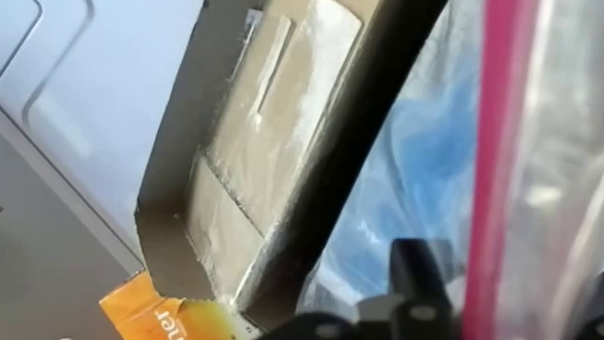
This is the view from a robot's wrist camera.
Input: How much larger is the depth of the point at x=242, y=119 than that of the bag at x=560, y=108? Tell me briefly.
Output: 10.3 inches more distance.
Input: The point at x=225, y=56 closer than the point at x=57, y=103? (Y/N)
Output: Y.
Input: What depth would a depth sensor at the camera report for the point at x=238, y=141? Tell me briefly.
Output: Looks like 14.6 inches.
Input: Estimate the true distance between the bag at x=560, y=108 and the point at x=57, y=103. Tell me briefly.
Output: The distance is about 22.0 inches.
Input: What's the range from the camera to the point at x=294, y=245? Tell me briefly.
Output: 13.1 inches, roughly.
Input: camera to the point at x=399, y=306 distance pls
Tell me briefly.
Output: Its depth is about 5.0 inches.
Input: How far away does the point at x=494, y=331 sit from the point where this was shot? Tell me briefly.
Output: It's 4.4 inches away.
